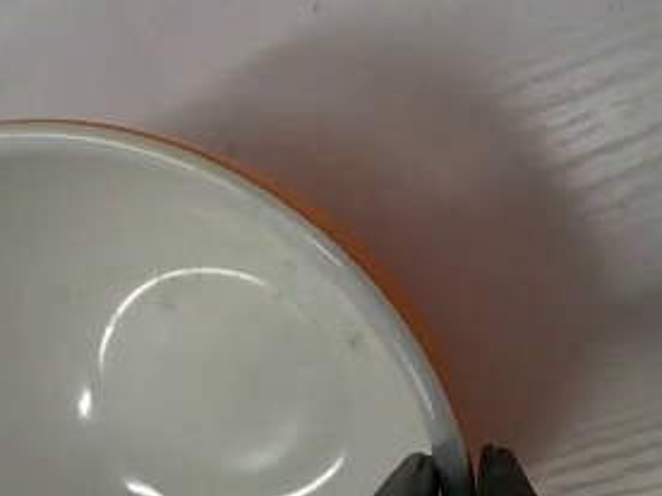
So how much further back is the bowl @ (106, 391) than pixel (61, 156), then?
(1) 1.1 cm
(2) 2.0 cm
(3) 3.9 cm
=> 3
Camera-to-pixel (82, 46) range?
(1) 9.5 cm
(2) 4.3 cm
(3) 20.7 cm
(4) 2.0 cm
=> 3
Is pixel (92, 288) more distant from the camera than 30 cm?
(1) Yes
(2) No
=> 2
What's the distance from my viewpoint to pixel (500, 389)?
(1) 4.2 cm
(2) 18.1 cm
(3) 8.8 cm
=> 2
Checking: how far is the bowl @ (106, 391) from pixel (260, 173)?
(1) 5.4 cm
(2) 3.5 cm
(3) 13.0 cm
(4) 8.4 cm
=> 1
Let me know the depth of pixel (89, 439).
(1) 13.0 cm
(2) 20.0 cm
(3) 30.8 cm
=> 2
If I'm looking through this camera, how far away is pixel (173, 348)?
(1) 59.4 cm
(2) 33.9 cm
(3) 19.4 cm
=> 3
